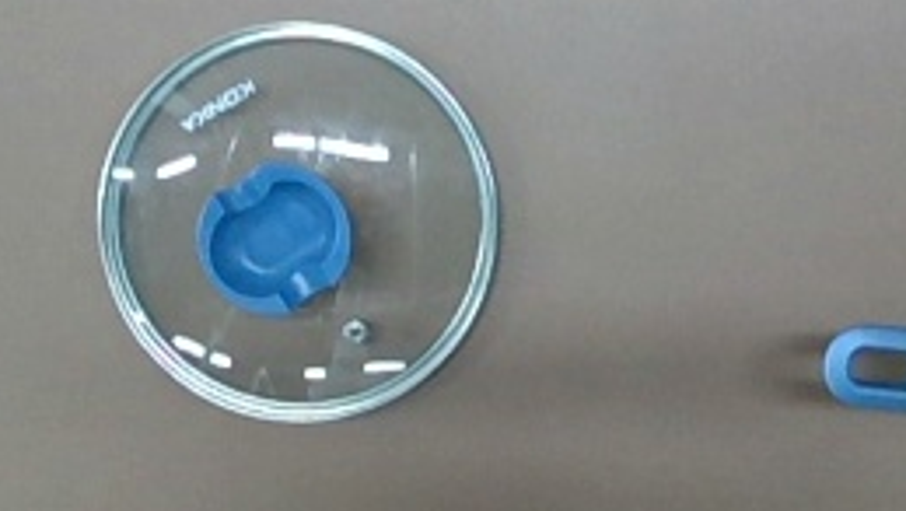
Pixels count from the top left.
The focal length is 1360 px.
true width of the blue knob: 62 millimeters
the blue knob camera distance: 557 millimeters
